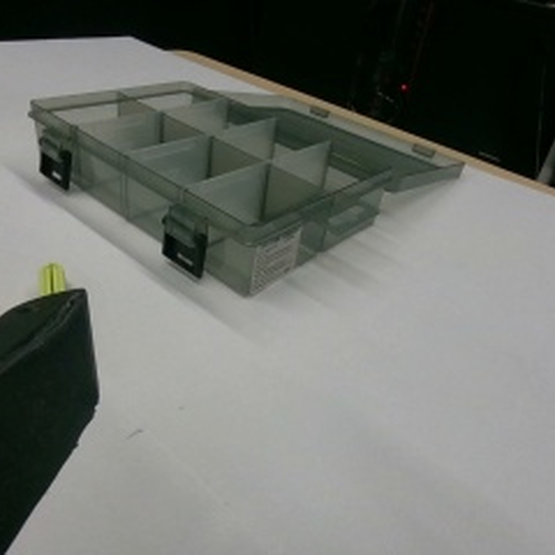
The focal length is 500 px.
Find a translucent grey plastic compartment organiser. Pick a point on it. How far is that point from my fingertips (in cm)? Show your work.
Where the fingertips would meet: at (334, 306), depth ≈ 11.2 cm
Translucent grey plastic compartment organiser: at (250, 179), depth ≈ 28.3 cm
Ahead = object depth − fingertip depth = 28.3 − 11.2 = 17.1 cm
Right of the fingertips ≈ -3.4 cm
Down from the fingertips ≈ -6.1 cm
Total distance = √(ahead² + right² + down²) = √(17.1² + (-3.4)² + (-6.1)²) = 18.5 cm
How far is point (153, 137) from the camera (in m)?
0.336
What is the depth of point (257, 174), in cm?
28.6
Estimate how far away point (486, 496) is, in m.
0.179
